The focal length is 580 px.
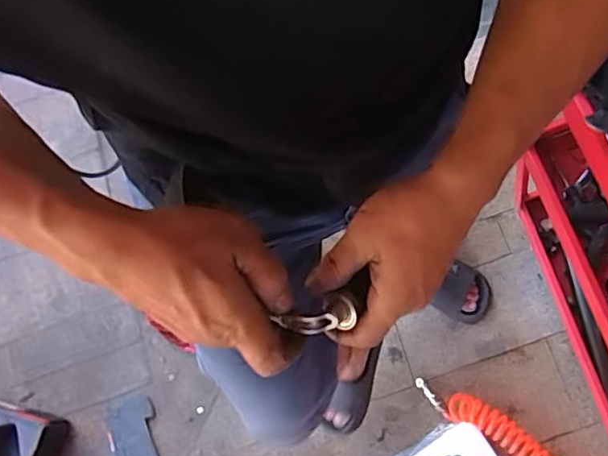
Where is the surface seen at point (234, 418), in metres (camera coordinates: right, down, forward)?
(-0.128, 0.400, 1.260)

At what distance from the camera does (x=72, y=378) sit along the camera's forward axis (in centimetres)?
138.8

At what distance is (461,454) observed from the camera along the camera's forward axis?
1.096 meters

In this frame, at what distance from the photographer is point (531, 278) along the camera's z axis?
3.847 feet

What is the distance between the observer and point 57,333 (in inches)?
56.26

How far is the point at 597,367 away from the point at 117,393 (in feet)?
3.270

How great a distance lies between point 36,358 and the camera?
142.1cm

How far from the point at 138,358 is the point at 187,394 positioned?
0.140m

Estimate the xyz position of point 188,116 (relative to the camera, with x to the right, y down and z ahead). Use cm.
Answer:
(-5.9, -6.2, 35.6)

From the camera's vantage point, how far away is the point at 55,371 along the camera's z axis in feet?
4.602

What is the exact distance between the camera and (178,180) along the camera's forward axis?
49.6 cm

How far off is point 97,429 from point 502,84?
48.69 inches

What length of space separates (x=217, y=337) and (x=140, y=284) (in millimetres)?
51

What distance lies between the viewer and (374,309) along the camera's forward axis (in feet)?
1.186

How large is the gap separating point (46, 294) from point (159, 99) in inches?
48.69

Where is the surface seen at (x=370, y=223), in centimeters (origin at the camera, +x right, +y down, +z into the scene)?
(4.4, -0.2, 35.8)

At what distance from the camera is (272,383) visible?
0.667 metres

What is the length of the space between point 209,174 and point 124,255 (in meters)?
0.143
